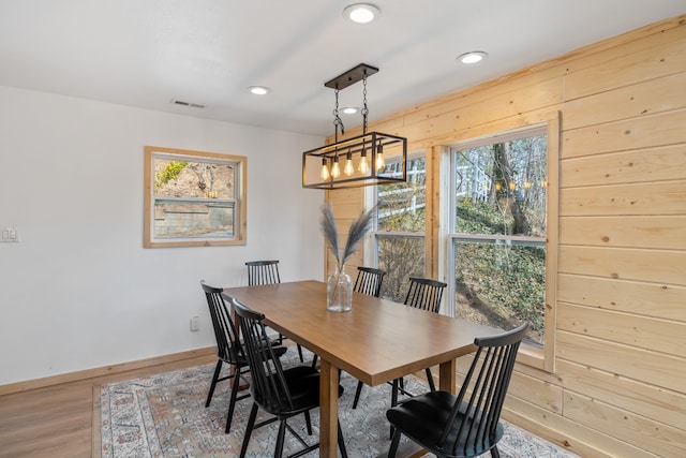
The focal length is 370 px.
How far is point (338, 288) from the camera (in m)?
2.396
